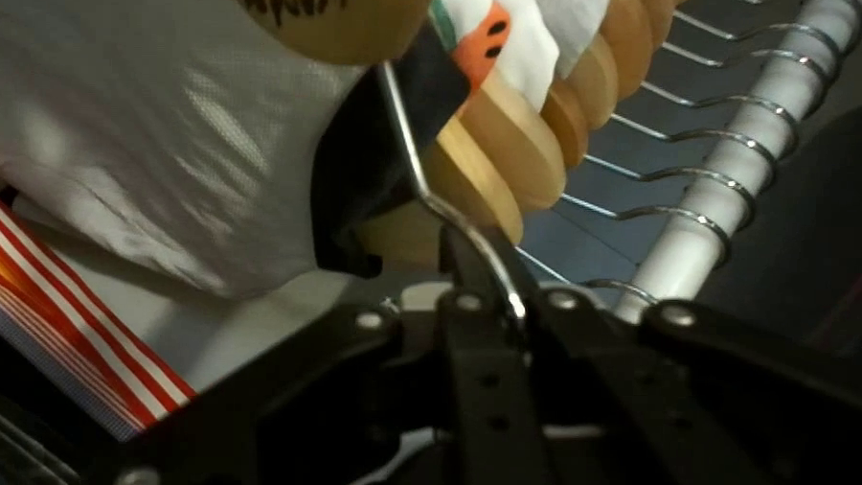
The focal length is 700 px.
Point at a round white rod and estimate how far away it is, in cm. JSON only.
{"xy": [746, 155], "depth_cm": 28.4}
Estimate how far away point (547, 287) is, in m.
0.131
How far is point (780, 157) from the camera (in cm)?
28.7
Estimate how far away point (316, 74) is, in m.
0.239
